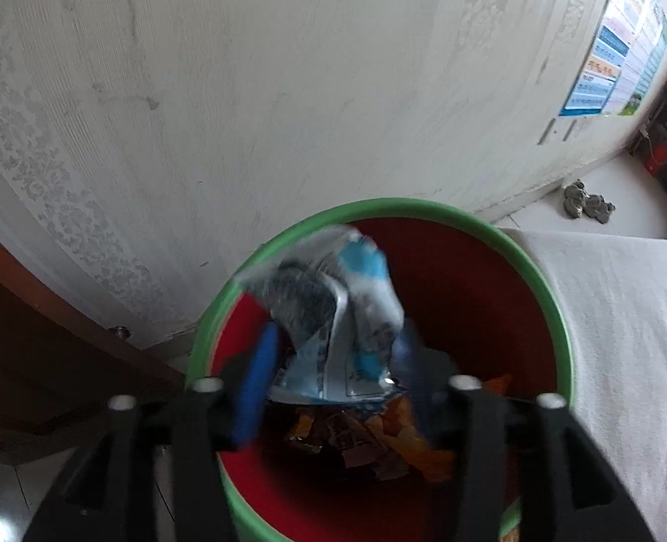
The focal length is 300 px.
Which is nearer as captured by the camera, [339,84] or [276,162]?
[339,84]

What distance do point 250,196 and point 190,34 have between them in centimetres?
20.8

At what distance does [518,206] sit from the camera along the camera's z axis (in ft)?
2.77

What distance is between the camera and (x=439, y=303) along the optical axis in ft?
0.85

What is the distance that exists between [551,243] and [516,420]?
0.24m

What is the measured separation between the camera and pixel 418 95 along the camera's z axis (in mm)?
322

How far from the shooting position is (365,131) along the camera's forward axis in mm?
343

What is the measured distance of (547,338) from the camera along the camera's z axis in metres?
0.17

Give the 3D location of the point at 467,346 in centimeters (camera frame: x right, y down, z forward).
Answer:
(12.3, 7.1, 25.5)

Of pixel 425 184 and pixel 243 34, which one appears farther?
pixel 425 184

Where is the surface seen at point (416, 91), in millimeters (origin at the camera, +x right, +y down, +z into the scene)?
(102, -219, 315)

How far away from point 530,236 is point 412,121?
0.723 feet

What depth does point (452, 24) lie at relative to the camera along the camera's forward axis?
240mm

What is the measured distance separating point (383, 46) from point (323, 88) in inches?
3.13

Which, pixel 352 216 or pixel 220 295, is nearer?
pixel 220 295

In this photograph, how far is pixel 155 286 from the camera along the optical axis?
39.5 centimetres

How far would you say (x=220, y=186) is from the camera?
1.026 feet

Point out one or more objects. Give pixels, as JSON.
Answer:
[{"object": "crumpled blue-and-white wrapper", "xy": [340, 314]}]
